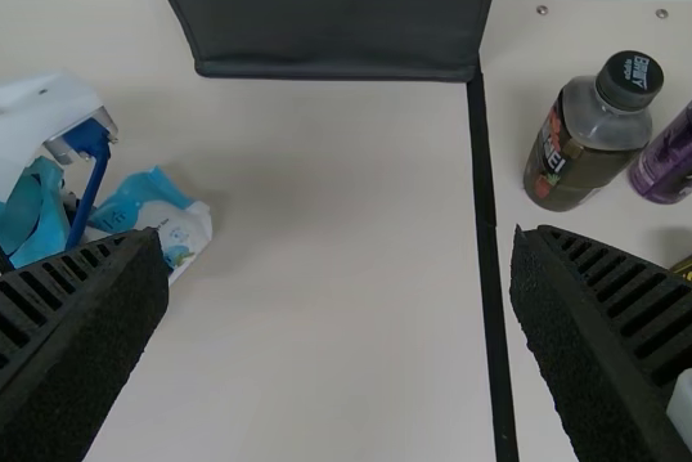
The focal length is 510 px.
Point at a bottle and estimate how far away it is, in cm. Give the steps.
Location: (596, 129)
Opposite edges: (559, 96), (627, 164)
Span in pixels = sqrt((627 - 559)^2 + (164 - 96)^2) = 96 px
True span ≈ 7.5 cm
Depth = focal length * true span / span in pixels = 510 * 7.5 / 96 = 39.8 cm
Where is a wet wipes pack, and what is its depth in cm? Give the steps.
Location: (147, 200)
Opposite edges: (116, 190), (197, 254)
Span in pixels = sqrt((197 - 116)^2 + (254 - 190)^2) = 103 px
True span ≈ 8.0 cm
Depth = focal length * true span / span in pixels = 510 * 8.0 / 103 = 39.6 cm
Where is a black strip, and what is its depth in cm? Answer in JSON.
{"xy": [479, 125], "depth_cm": 52.3}
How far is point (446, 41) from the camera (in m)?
0.501
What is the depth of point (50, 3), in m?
0.587
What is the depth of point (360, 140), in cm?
51.2
